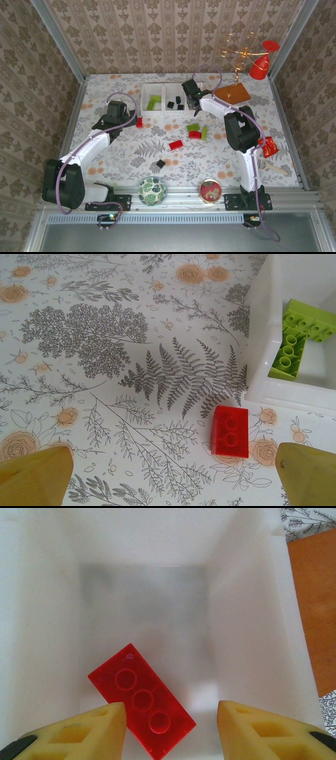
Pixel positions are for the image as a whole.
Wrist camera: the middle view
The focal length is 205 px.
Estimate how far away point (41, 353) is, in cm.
24.2
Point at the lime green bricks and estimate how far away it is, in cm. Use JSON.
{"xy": [296, 338], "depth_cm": 24.8}
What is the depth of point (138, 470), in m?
0.205
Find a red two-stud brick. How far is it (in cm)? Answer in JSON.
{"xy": [229, 431], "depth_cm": 20.2}
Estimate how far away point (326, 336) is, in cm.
24.9
